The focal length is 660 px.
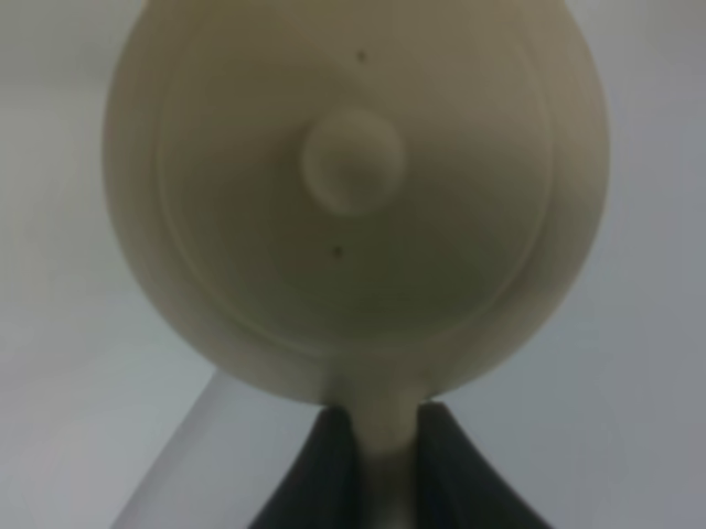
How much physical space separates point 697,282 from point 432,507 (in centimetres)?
29.3

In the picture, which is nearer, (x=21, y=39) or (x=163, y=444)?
(x=21, y=39)

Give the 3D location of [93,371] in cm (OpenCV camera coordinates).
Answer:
(-12.7, 5.1, 33.0)

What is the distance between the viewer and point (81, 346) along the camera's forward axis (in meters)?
0.30

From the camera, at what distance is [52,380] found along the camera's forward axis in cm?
31.0

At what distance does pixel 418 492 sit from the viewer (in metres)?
0.11

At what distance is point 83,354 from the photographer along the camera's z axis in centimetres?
31.0

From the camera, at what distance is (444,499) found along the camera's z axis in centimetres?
8.6

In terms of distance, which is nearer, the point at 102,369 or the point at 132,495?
the point at 102,369

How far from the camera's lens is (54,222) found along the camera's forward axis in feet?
0.75

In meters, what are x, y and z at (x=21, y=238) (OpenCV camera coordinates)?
(-0.110, -0.010, 0.225)

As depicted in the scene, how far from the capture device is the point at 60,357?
0.982ft

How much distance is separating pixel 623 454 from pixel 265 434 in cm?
21.7

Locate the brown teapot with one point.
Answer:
(353, 220)

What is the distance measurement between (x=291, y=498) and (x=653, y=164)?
0.29 metres

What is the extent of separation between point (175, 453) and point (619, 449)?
0.998 feet

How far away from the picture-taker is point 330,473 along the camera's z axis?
0.09 metres

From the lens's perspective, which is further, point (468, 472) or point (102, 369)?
point (102, 369)
